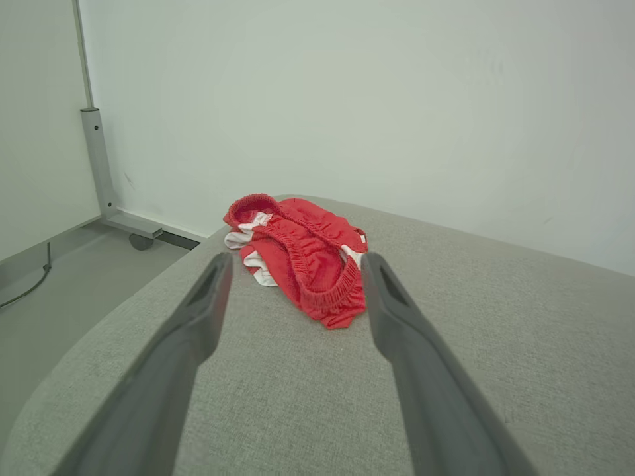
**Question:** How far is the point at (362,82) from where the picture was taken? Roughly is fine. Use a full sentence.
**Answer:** The range from the camera to the point at (362,82) is 608 mm.

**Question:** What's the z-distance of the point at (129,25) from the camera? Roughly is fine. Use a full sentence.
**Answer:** In camera coordinates, the point at (129,25) has a depth of 668 mm.

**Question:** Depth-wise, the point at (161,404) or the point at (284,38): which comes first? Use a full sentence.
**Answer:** For the point at (161,404) versus the point at (284,38), closer to the camera is the point at (161,404).

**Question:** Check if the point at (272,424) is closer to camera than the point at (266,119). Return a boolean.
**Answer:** true

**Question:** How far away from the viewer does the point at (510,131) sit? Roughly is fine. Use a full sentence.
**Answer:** Looking through the camera, the point at (510,131) is about 580 mm away.

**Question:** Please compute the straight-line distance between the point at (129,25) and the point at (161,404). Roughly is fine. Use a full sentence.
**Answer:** The estimated distance from the point at (161,404) to the point at (129,25) is 888 mm.

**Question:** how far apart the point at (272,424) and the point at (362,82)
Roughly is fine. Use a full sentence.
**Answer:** The 3D distance between the point at (272,424) and the point at (362,82) comes to 587 mm.

